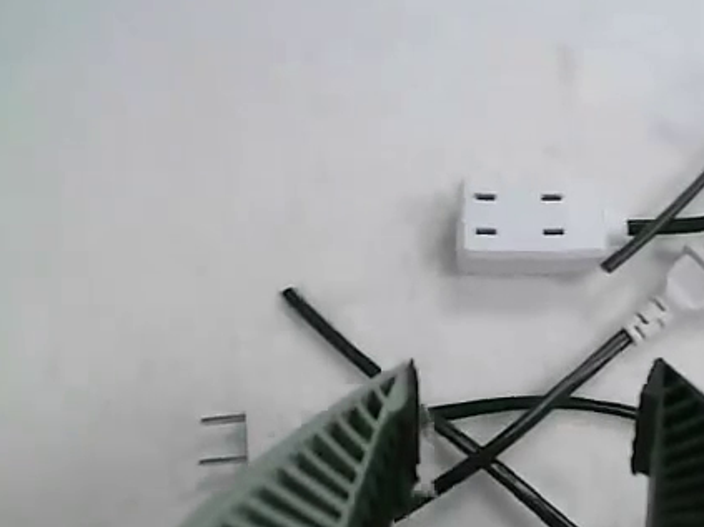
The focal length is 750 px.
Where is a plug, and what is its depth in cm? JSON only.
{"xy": [548, 230], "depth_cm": 25.3}
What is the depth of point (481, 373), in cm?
25.0
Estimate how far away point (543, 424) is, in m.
0.243
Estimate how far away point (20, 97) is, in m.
0.296
